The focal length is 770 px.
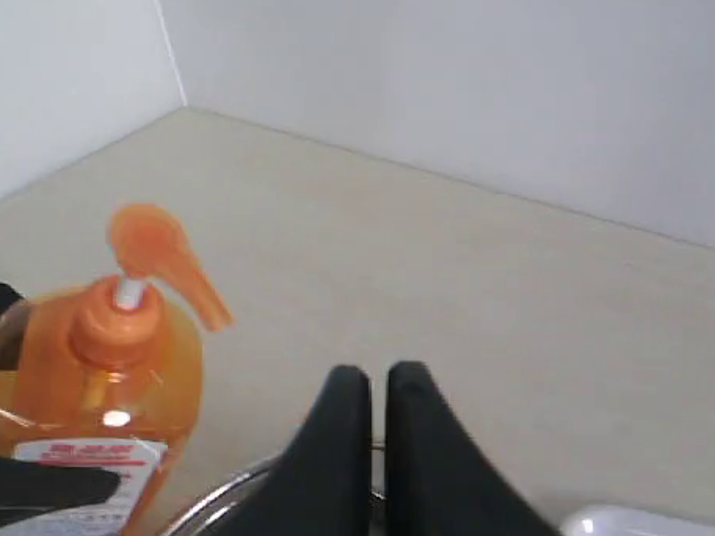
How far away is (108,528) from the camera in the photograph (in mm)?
413

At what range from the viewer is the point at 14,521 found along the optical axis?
0.344 m

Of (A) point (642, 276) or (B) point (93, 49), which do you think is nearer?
(A) point (642, 276)

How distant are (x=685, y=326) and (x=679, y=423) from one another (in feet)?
0.323

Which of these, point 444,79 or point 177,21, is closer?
point 444,79

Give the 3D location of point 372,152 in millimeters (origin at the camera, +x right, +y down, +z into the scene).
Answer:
(16, -127, 846)

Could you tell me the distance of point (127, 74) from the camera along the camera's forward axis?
967mm

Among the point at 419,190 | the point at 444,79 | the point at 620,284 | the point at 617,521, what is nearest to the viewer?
the point at 617,521

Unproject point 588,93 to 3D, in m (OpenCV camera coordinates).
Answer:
(0.189, -0.143, 0.619)

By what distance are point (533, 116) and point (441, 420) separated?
60.7 centimetres

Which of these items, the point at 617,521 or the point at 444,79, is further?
the point at 444,79

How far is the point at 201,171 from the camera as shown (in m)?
0.917

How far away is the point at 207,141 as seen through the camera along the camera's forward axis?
98.7cm

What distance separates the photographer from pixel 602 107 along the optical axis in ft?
2.028

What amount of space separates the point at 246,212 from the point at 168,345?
1.575ft

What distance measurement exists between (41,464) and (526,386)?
329 mm

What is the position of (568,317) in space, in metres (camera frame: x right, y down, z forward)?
(0.165, 0.038, 0.606)

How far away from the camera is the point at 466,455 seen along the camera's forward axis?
91 mm

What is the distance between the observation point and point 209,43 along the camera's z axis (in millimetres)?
932

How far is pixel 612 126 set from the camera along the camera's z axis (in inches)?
24.55

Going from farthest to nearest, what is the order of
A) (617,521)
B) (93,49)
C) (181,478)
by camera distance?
(93,49) > (181,478) > (617,521)

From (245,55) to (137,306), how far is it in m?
0.629

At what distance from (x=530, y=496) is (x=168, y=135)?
718mm
